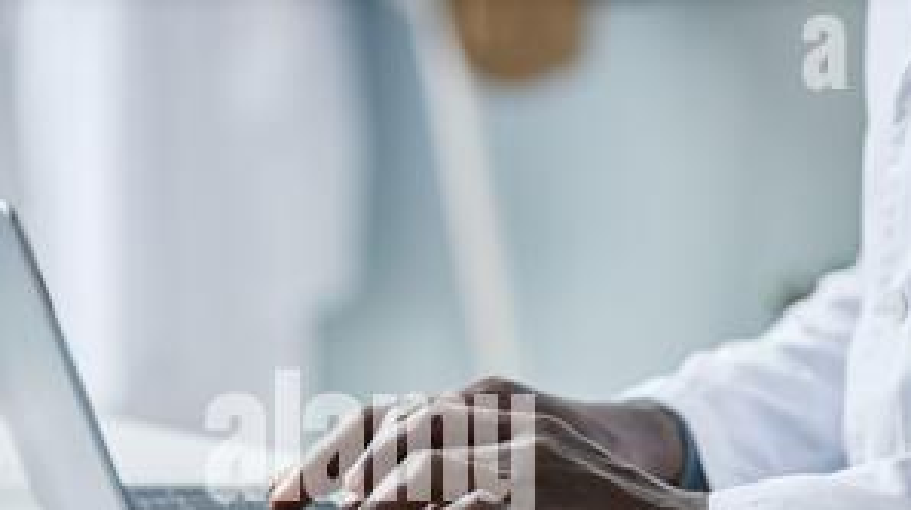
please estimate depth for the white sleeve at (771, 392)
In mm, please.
~1552 millimeters
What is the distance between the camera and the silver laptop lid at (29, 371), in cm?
~131.4 centimeters
